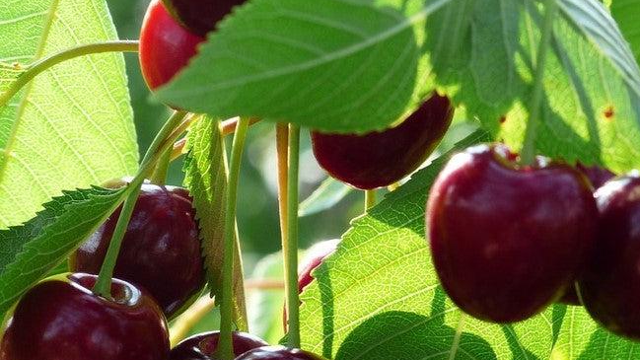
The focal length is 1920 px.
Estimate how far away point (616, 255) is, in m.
0.248
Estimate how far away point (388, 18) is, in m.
0.233
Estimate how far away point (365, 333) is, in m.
0.300
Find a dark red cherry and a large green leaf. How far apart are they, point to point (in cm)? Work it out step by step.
Dark red cherry: at (507, 232), depth ≈ 23.8 cm
Large green leaf: at (427, 31), depth ≈ 24.0 cm
Difference in the image plane ≈ 2.7 cm
Depth difference = 24.0 − 23.8 = 0.2 cm
Total distance = √(difference in the image plane² + depth difference²) = √(2.7² + 0.2²) = 2.7 cm
